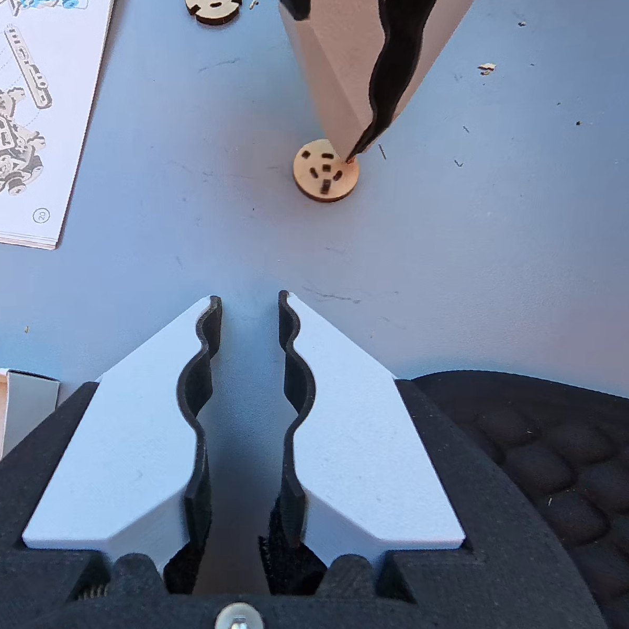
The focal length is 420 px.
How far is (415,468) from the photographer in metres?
0.08

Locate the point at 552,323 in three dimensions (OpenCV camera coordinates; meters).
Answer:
(0.085, 0.004, 0.170)

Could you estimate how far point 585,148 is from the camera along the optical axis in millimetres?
192

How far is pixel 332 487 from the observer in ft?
0.23

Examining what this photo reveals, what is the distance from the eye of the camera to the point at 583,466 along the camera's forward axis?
0.14 m

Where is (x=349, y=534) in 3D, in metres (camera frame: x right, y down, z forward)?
(0.005, 0.034, 0.065)

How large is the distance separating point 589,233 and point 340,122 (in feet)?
0.35

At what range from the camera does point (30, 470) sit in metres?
0.07

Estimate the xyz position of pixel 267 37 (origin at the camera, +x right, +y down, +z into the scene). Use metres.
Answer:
(-0.022, -0.118, 0.186)

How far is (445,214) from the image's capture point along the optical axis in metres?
0.18

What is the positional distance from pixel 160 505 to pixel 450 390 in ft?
0.34

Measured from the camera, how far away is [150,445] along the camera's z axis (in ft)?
0.24

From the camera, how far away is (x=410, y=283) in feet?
0.55

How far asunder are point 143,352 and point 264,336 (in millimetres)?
59

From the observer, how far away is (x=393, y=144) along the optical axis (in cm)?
18.1
